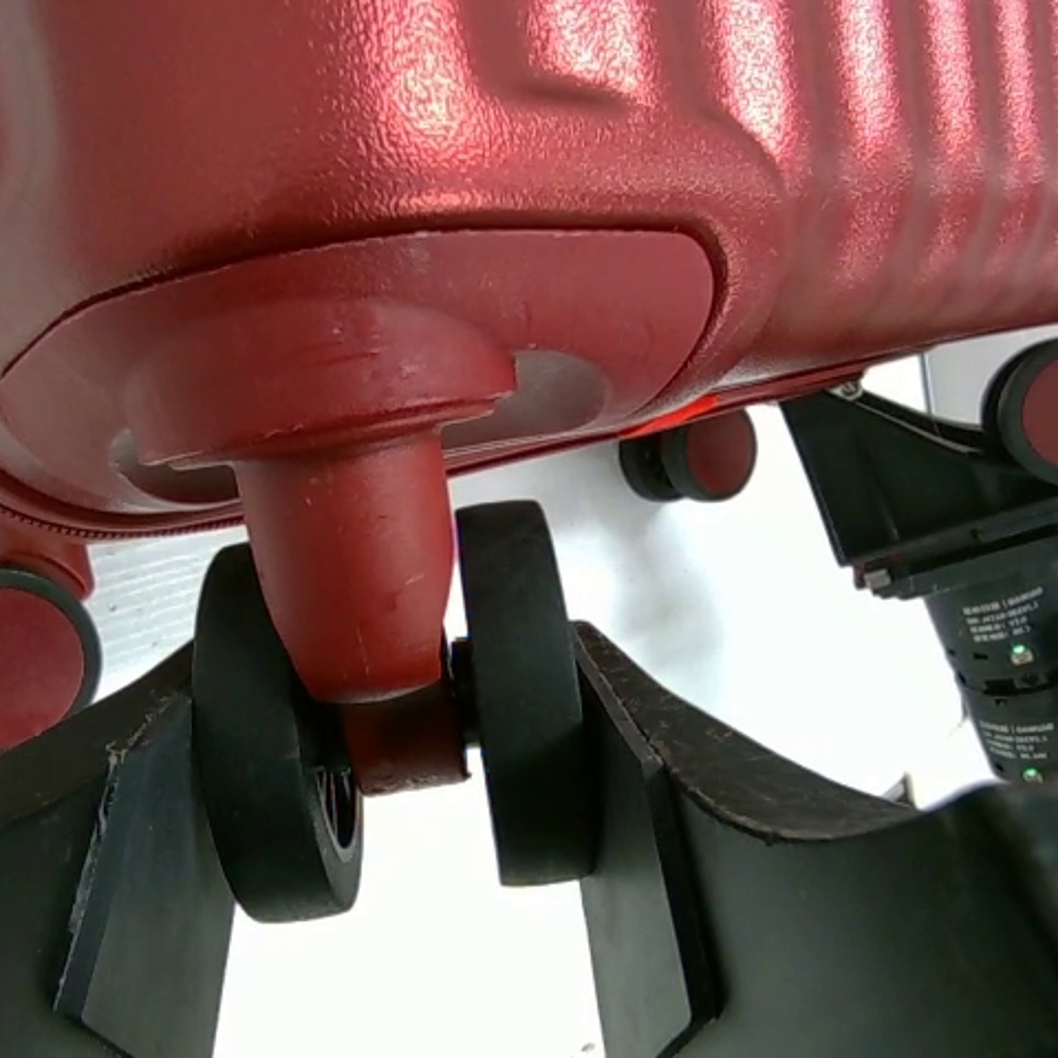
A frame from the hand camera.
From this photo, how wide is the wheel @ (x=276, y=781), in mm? 16 millimetres.
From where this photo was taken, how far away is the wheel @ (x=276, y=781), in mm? 98 millimetres.
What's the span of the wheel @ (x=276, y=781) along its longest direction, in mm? 46 millimetres.
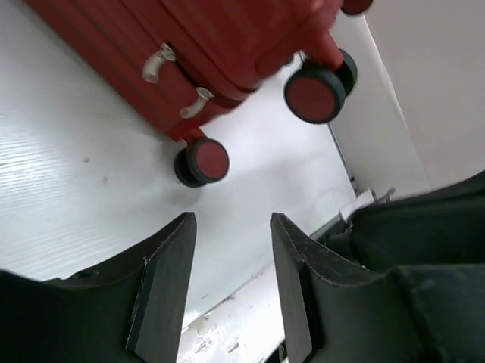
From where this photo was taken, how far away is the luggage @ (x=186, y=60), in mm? 257 millimetres.
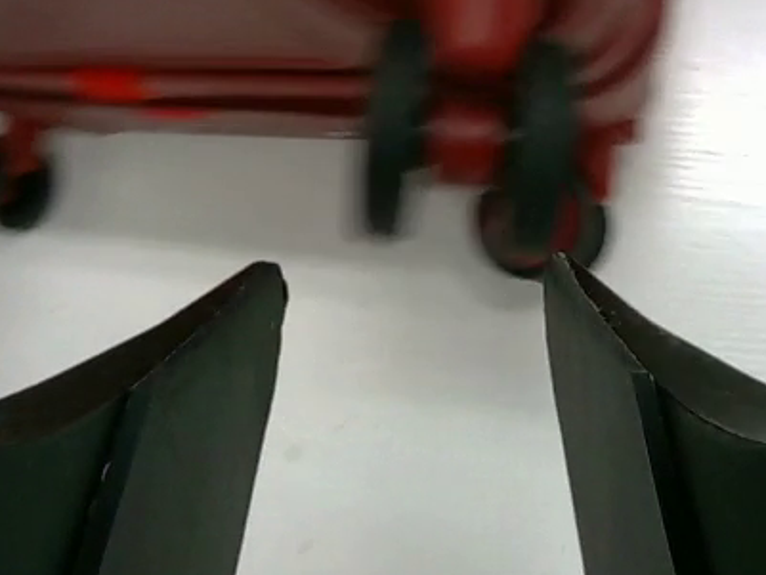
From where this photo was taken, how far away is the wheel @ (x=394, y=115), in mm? 163 millimetres.
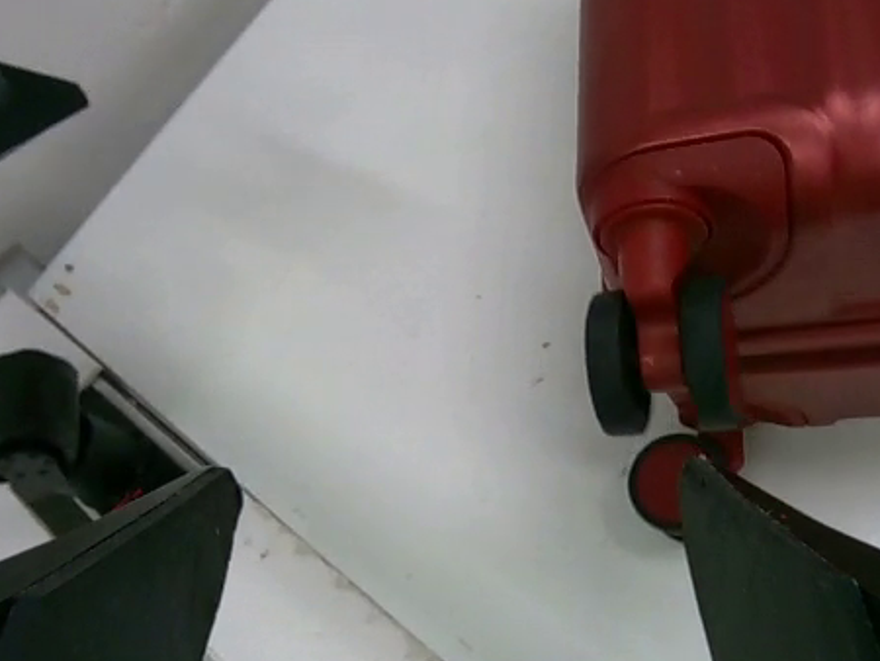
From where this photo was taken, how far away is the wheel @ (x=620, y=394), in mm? 274 millimetres.
